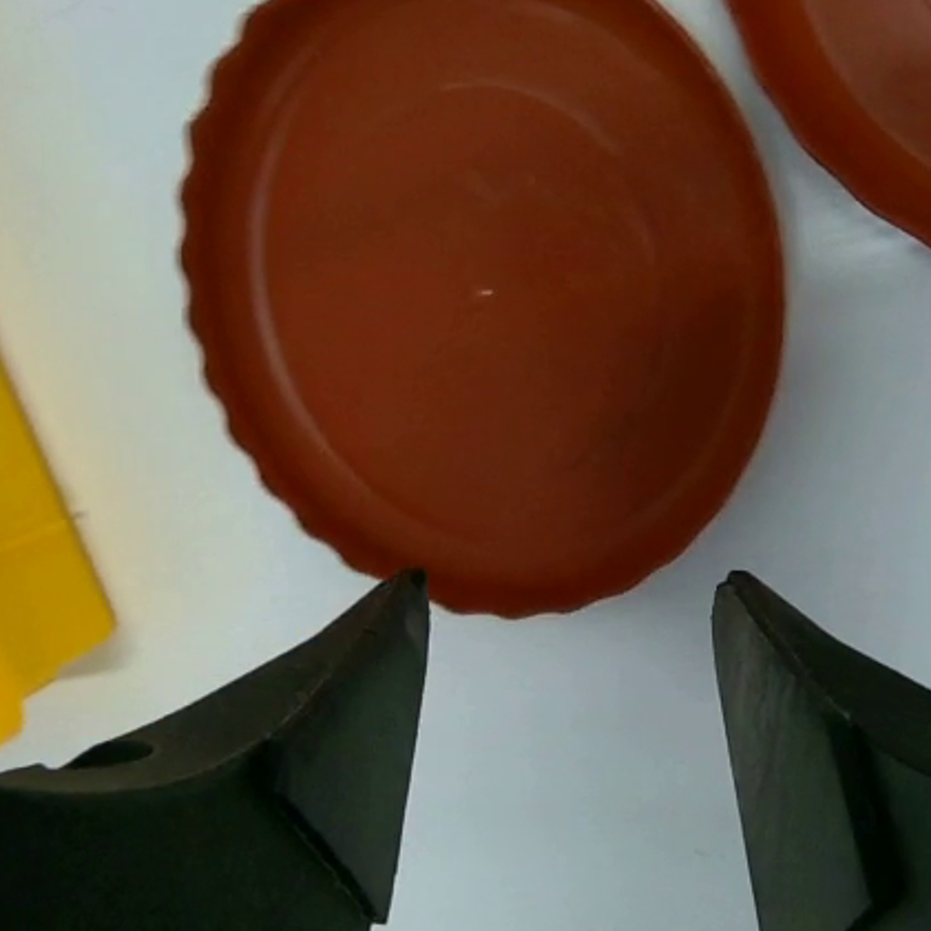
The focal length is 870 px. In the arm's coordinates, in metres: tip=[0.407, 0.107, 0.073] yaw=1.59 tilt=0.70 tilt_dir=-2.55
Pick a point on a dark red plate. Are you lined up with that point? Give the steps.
Dark red plate: pixel (485, 250)
Going straight down, the gripper lands at: (705, 464)
Offset right in the image: about -0.062 m
Offset up in the image: about 0.051 m
Image right, in the arm's axes = (cos(yaw), sin(yaw)) = (cos(1.59), sin(1.59)) = (-0.019, 1.000)
Image up, in the arm's axes = (-sin(yaw), cos(yaw)) = (-1.000, -0.019)
Move = offset right * image right + offset up * image up = -0.062 * (-0.019, 1.000) + 0.051 * (-1.000, -0.019) = (-0.050, -0.063) m
Goal = tip + move = (0.407, 0.107) + (-0.050, -0.063) = (0.357, 0.044) m
Distance to move = sqrt((-0.050)^2 + (-0.063)^2) = 0.080 m
Lined up (within 0.02 m)? 0.080 >= 0.02, so no
